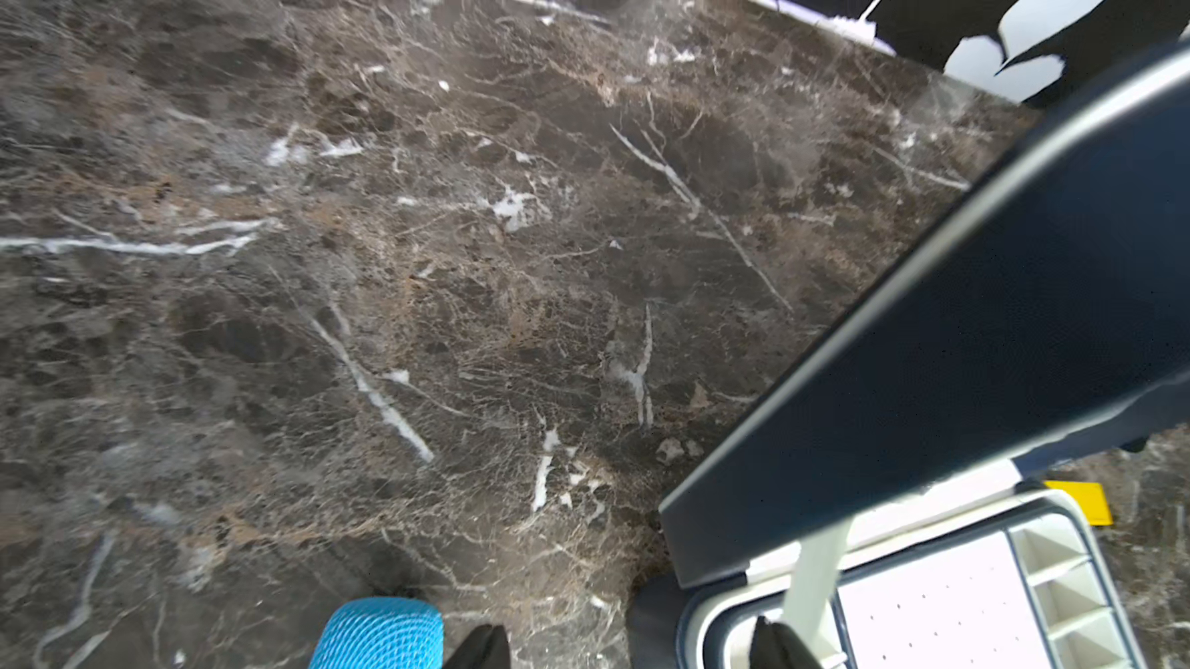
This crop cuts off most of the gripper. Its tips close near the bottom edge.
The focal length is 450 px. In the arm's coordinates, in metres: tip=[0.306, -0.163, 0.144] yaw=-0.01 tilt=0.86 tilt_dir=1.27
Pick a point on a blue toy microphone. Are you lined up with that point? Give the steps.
Blue toy microphone: at (380, 649)
Where the gripper would land if it went straight down: (542, 596)
Offset right in the picture ≈ -0.060 m
Offset up in the picture ≈ -0.012 m
Picture right, in the arm's axes = (cos(yaw), sin(yaw)) = (cos(-0.01), sin(-0.01)) = (1.000, -0.010)
Picture up, in the arm's axes = (-sin(yaw), cos(yaw)) = (0.010, 1.000)
Move = offset right · picture right + offset up · picture up = -0.060 · (1.000, -0.010) + (-0.012) · (0.010, 1.000) = (-0.060, -0.011) m
Target = tip + move = (0.306, -0.163) + (-0.060, -0.011) = (0.246, -0.174) m
Distance to move = √((-0.060)² + (-0.011)²) = 0.061 m
Lined up (within 0.02 m)? 0.061 ≥ 0.02, so no
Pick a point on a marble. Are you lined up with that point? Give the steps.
Marble: at (421, 262)
Where the gripper would land if it went straight down: (542, 596)
Offset right in the picture ≈ -0.074 m
Offset up in the picture ≈ 0.154 m
Picture right, in the arm's axes = (cos(yaw), sin(yaw)) = (cos(-0.01), sin(-0.01)) = (1.000, -0.010)
Picture up, in the arm's axes = (-sin(yaw), cos(yaw)) = (0.010, 1.000)
Move = offset right · picture right + offset up · picture up = -0.074 · (1.000, -0.010) + 0.154 · (0.010, 1.000) = (-0.072, 0.155) m
Target = tip + move = (0.306, -0.163) + (-0.072, 0.155) = (0.234, -0.008) m
Distance to move = √((-0.072)² + 0.155²) = 0.171 m
Lined up (within 0.02 m)? 0.171 ≥ 0.02, so no
